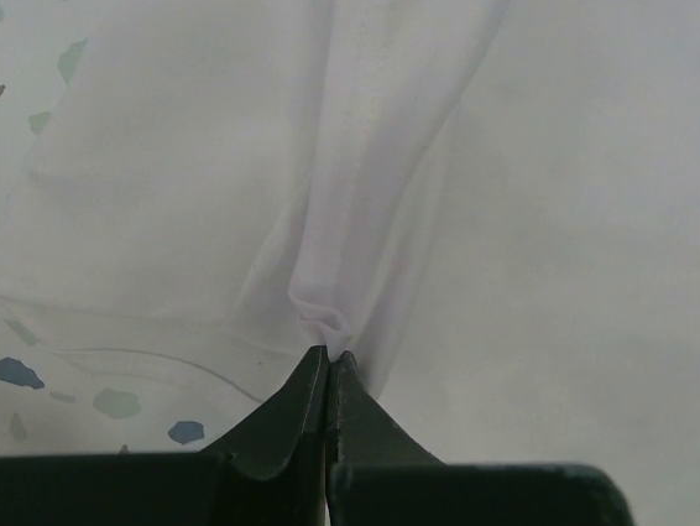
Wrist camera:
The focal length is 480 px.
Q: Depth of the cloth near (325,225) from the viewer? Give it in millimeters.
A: ~167 mm
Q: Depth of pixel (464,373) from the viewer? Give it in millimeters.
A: ~203 mm
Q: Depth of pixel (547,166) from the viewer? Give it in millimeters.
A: ~178 mm
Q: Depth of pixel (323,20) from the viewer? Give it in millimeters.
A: ~163 mm
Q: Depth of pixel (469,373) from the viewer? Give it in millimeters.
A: ~203 mm
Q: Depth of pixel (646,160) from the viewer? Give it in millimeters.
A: ~178 mm
